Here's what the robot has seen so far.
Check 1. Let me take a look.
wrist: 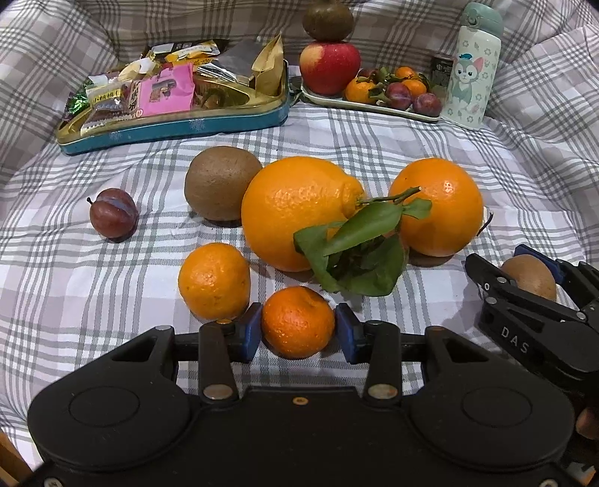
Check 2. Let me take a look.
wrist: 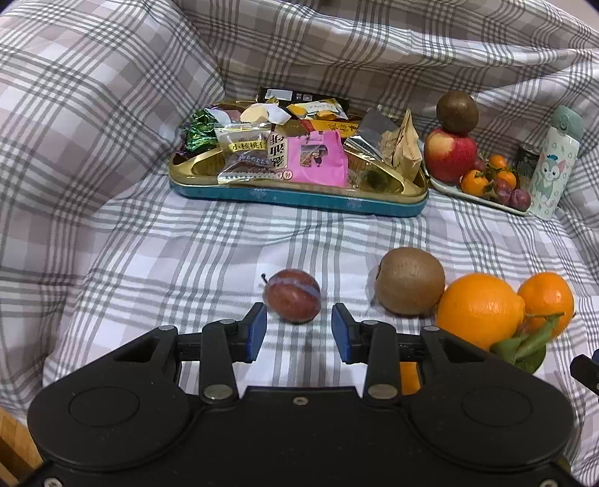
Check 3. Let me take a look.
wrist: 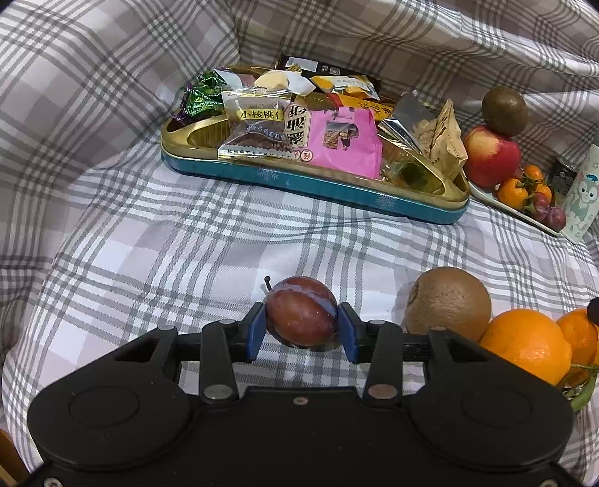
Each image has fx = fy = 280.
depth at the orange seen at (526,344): 11.1 cm.
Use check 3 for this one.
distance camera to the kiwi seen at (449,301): 14.4 cm.
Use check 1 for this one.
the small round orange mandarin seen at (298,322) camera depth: 12.7 cm.
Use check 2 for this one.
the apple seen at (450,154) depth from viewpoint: 31.1 cm.
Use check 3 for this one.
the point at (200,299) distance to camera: 16.4 cm.
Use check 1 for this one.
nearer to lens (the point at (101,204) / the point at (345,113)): The point at (101,204).
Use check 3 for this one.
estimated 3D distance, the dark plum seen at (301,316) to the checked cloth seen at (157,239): 12.4 cm.
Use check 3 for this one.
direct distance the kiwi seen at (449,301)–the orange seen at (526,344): 5.7 cm.
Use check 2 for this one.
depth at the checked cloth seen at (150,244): 24.6 cm.
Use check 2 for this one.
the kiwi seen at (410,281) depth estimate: 19.7 cm.
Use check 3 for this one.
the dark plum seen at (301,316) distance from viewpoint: 13.5 cm.
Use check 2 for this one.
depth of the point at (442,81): 33.8 cm.
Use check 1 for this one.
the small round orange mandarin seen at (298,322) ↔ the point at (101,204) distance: 16.7 cm.
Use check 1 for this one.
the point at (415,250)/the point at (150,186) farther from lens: The point at (150,186).
